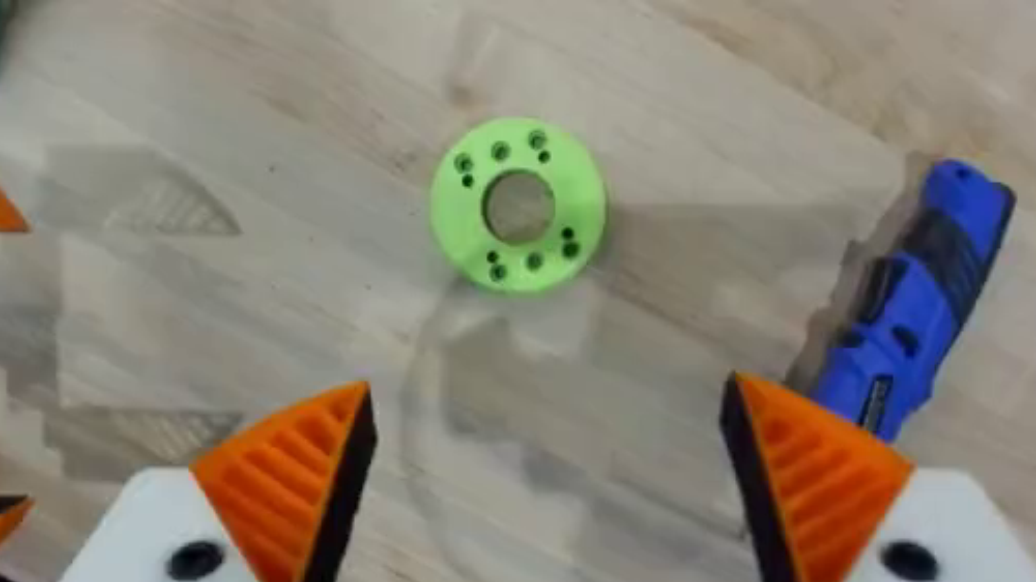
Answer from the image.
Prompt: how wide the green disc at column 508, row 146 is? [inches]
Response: approximately 3.5 in

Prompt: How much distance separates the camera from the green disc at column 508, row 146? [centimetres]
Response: approximately 37.9 cm

